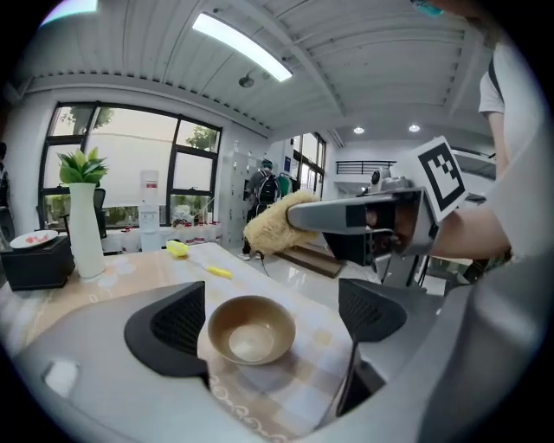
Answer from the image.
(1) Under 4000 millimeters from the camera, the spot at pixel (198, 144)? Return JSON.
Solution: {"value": true}
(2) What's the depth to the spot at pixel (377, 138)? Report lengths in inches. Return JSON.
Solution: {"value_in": 220.7}
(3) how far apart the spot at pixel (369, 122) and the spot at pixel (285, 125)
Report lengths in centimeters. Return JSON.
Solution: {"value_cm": 191.8}
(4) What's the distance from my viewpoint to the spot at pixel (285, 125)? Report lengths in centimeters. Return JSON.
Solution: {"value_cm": 284.8}
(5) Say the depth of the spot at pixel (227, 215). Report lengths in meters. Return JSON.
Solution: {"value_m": 2.310}
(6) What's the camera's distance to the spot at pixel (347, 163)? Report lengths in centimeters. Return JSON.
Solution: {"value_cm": 724.9}
